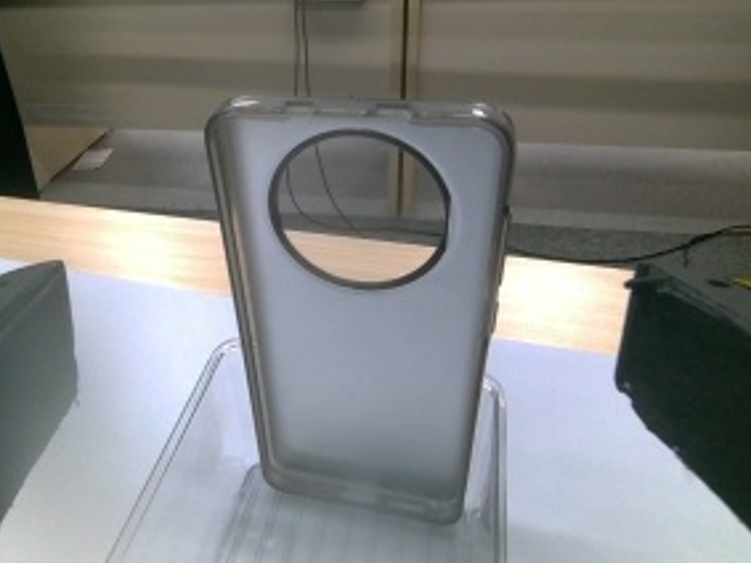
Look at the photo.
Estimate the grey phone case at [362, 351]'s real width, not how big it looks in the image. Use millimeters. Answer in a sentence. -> The width across the grey phone case at [362, 351] works out to 81 millimeters.
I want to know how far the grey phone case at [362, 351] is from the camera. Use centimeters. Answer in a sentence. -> The grey phone case at [362, 351] has a depth from the camera of 19.1 centimeters.
